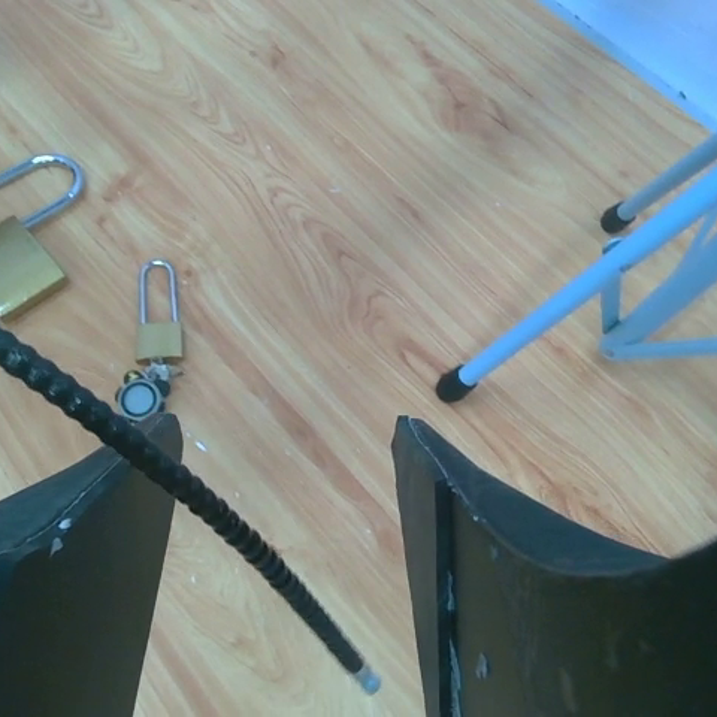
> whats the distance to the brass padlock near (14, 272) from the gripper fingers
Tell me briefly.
About 342 millimeters from the brass padlock near (14, 272).
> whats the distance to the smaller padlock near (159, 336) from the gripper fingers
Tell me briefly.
About 284 millimeters from the smaller padlock near (159, 336).
